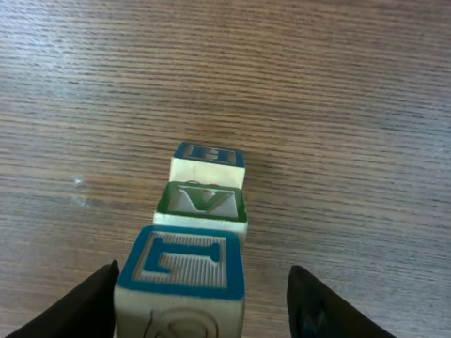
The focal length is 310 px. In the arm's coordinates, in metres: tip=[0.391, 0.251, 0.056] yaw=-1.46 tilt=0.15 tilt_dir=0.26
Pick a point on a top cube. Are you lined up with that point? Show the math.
Top cube: pixel (207, 164)
Where the gripper would land: (206, 200)
Error right in the picture ≈ 0.001 m
Error up in the picture ≈ 0.028 m
Picture right, in the arm's axes = (cos(yaw), sin(yaw)) = (cos(-1.46), sin(-1.46)) = (0.111, -0.994)
Picture up, in the arm's axes = (-sin(yaw), cos(yaw)) = (0.994, 0.111)
Move = error right * picture right + error up * picture up = 0.001 * (0.111, -0.994) + 0.028 * (0.994, 0.111) = (0.028, 0.002) m
New position = tip + move = (0.391, 0.251) + (0.028, 0.002) = (0.419, 0.253) m
Distance to move = sqrt(0.028^2 + 0.002^2) = 0.028 m
Lined up (within 0.02 m)? 0.028 >= 0.02, so no
